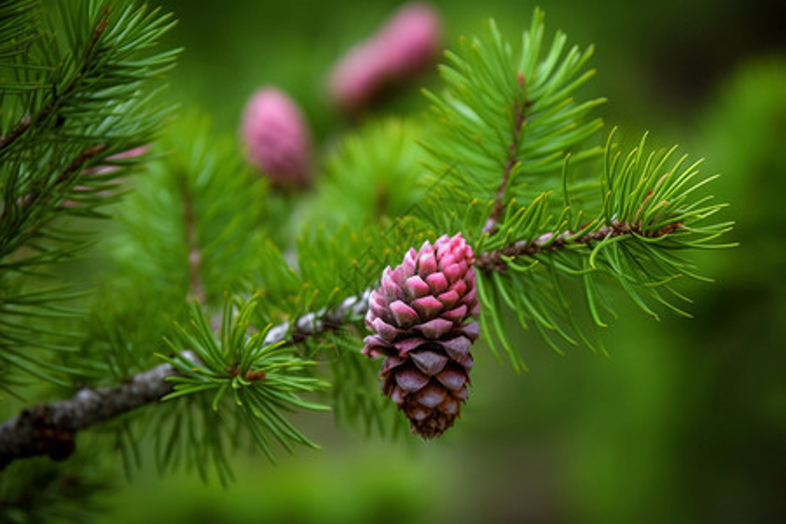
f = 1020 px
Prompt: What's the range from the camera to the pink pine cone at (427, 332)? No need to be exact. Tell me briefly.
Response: Around 23 centimetres.

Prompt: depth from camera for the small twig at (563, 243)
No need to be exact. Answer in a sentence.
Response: That's 24 centimetres.

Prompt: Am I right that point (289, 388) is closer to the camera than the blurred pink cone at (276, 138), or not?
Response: yes

